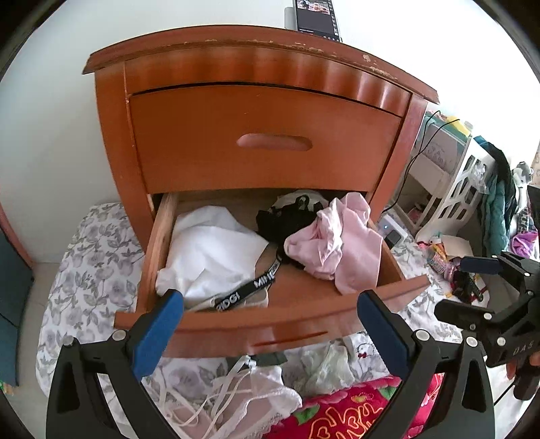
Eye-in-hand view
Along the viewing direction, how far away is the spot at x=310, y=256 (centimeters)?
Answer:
28.3
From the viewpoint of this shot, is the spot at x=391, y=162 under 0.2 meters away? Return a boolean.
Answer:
False
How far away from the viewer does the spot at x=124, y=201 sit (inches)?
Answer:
9.9
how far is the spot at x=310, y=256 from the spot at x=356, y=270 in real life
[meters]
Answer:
0.071
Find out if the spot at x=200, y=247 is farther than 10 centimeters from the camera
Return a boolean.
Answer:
True
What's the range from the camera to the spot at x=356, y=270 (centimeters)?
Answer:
27.5
